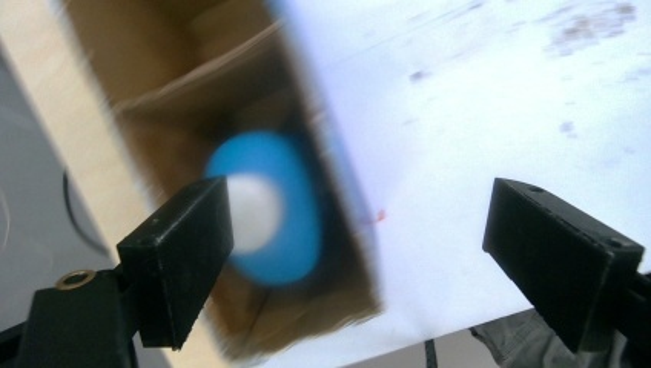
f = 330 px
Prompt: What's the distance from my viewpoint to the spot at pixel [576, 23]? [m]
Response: 0.285

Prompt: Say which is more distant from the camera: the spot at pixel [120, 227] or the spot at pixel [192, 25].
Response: spot at pixel [120, 227]

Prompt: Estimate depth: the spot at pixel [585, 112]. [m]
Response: 0.297

